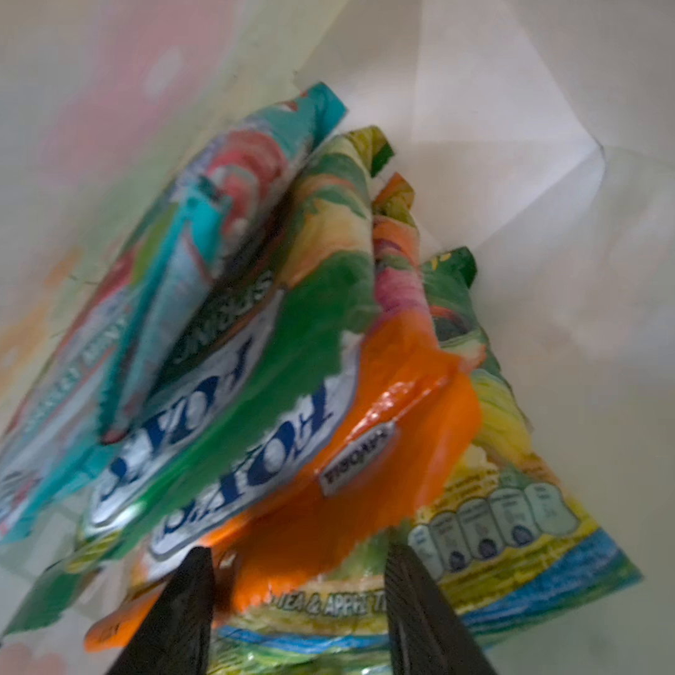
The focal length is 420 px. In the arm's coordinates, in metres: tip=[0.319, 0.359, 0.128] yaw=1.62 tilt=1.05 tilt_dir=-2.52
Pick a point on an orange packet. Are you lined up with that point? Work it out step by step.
Orange packet: pixel (366, 445)
Going straight down, the gripper lands at: (290, 570)
Gap right in the picture: about 0.021 m
Gap up in the picture: about 0.024 m
Picture right, in the arm's axes = (cos(yaw), sin(yaw)) = (cos(1.62), sin(1.62)) = (-0.049, 0.999)
Picture up, in the arm's axes = (-sin(yaw), cos(yaw)) = (-0.999, -0.049)
Move = gap right * picture right + gap up * picture up = 0.021 * (-0.049, 0.999) + 0.024 * (-0.999, -0.049) = (-0.025, 0.020) m
Target = tip + move = (0.319, 0.359) + (-0.025, 0.020) = (0.294, 0.379) m
Distance to move = sqrt((-0.025)^2 + 0.020^2) = 0.032 m
Lined up (within 0.02 m)? 0.032 >= 0.02, so no
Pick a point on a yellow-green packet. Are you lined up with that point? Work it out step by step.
Yellow-green packet: pixel (529, 510)
Going straight down, the gripper lands at: (290, 570)
Gap right in the picture: about 0.041 m
Gap up in the picture: about 0.011 m
Picture right, in the arm's axes = (cos(yaw), sin(yaw)) = (cos(1.62), sin(1.62)) = (-0.049, 0.999)
Picture up, in the arm's axes = (-sin(yaw), cos(yaw)) = (-0.999, -0.049)
Move = gap right * picture right + gap up * picture up = 0.041 * (-0.049, 0.999) + 0.011 * (-0.999, -0.049) = (-0.013, 0.040) m
Target = tip + move = (0.319, 0.359) + (-0.013, 0.040) = (0.306, 0.399) m
Distance to move = sqrt((-0.013)^2 + 0.040^2) = 0.042 m
Lined up (within 0.02 m)? 0.042 >= 0.02, so no
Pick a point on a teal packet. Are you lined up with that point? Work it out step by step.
Teal packet: pixel (82, 420)
Going straight down, the gripper lands at: (290, 570)
Gap right in the picture: about -0.035 m
Gap up in the picture: about 0.032 m
Picture right, in the arm's axes = (cos(yaw), sin(yaw)) = (cos(1.62), sin(1.62)) = (-0.049, 0.999)
Picture up, in the arm's axes = (-sin(yaw), cos(yaw)) = (-0.999, -0.049)
Move = gap right * picture right + gap up * picture up = -0.035 * (-0.049, 0.999) + 0.032 * (-0.999, -0.049) = (-0.030, -0.037) m
Target = tip + move = (0.319, 0.359) + (-0.030, -0.037) = (0.289, 0.322) m
Distance to move = sqrt((-0.030)^2 + (-0.037)^2) = 0.048 m
Lined up (within 0.02 m)? 0.048 >= 0.02, so no
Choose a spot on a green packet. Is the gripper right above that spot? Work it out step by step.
Green packet: pixel (238, 348)
Going straight down, the gripper lands at: (290, 570)
Gap right in the picture: about -0.011 m
Gap up in the picture: about 0.049 m
Picture right, in the arm's axes = (cos(yaw), sin(yaw)) = (cos(1.62), sin(1.62)) = (-0.049, 0.999)
Picture up, in the arm's axes = (-sin(yaw), cos(yaw)) = (-0.999, -0.049)
Move = gap right * picture right + gap up * picture up = -0.011 * (-0.049, 0.999) + 0.049 * (-0.999, -0.049) = (-0.048, -0.013) m
Target = tip + move = (0.319, 0.359) + (-0.048, -0.013) = (0.271, 0.346) m
Distance to move = sqrt((-0.048)^2 + (-0.013)^2) = 0.050 m
Lined up (within 0.02 m)? 0.050 >= 0.02, so no
